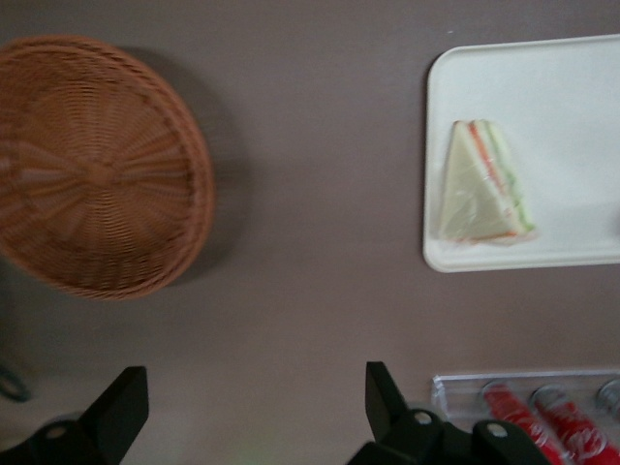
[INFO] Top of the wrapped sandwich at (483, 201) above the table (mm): 38
